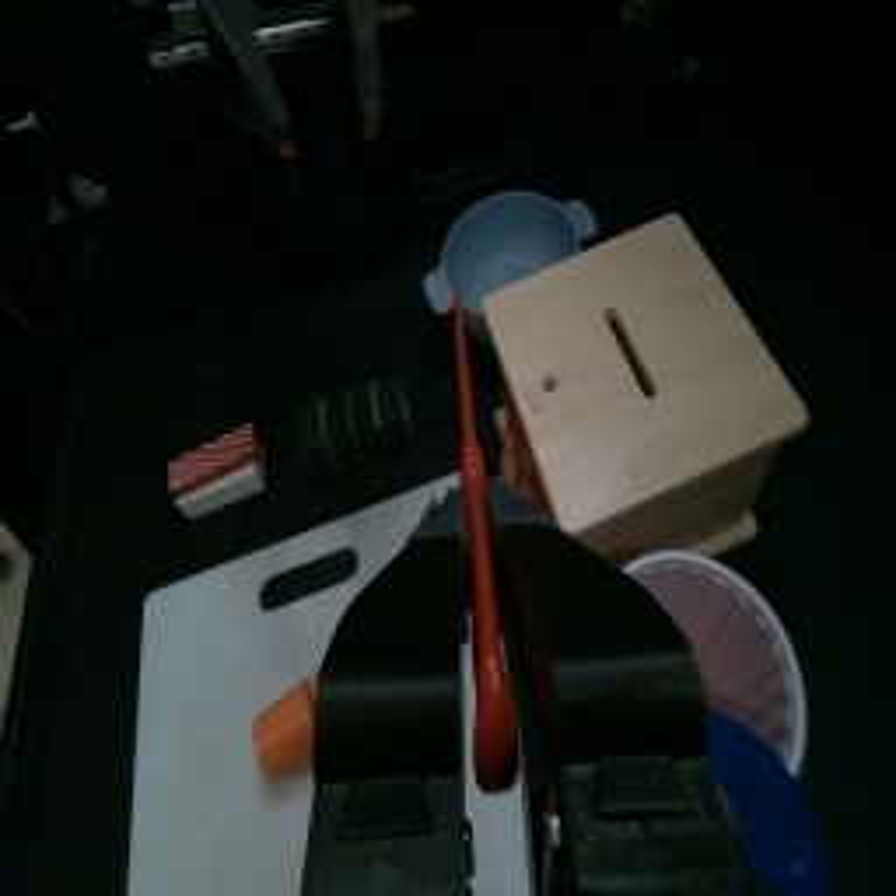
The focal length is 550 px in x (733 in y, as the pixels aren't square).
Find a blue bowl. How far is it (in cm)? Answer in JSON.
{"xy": [519, 239], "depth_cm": 51.6}
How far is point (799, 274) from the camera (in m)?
0.495
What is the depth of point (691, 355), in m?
0.338
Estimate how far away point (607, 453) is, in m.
0.320
